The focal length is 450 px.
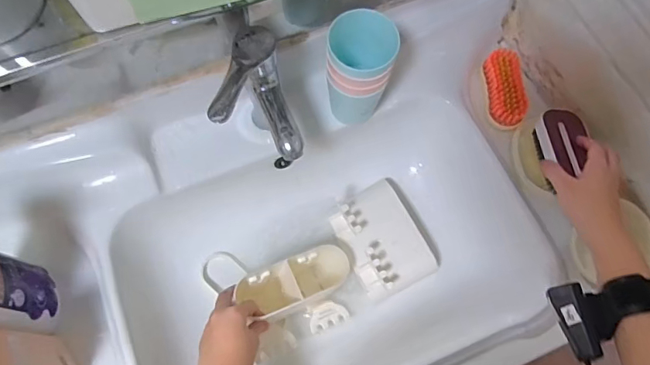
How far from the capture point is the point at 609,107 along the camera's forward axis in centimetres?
58.1

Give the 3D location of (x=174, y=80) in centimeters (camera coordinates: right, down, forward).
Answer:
(-18.8, -12.7, 56.1)

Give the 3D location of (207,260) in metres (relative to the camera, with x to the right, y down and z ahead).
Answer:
(-0.170, 0.113, 0.649)

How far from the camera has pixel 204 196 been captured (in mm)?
619

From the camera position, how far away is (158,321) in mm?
554

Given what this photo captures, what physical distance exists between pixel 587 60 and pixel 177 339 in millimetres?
641

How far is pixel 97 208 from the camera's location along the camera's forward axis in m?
0.568

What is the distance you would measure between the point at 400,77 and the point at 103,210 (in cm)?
43.7

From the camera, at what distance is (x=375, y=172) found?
0.711m

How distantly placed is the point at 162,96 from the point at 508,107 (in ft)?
1.549

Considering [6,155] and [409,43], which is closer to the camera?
[6,155]

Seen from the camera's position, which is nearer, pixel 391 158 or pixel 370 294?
pixel 370 294

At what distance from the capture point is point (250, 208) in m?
0.660

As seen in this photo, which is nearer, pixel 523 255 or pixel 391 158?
pixel 523 255

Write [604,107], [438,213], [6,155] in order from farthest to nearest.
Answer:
[438,213]
[604,107]
[6,155]

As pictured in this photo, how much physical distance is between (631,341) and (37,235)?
65.2cm

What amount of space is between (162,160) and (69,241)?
15.4 centimetres

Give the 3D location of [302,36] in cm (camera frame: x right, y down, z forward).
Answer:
(-2.9, -19.3, 59.2)

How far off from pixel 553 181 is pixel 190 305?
481 millimetres

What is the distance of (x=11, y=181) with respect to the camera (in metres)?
0.545

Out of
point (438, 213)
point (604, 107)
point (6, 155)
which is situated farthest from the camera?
point (438, 213)

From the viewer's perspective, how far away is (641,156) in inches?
22.16

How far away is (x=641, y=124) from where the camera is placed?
0.547 metres
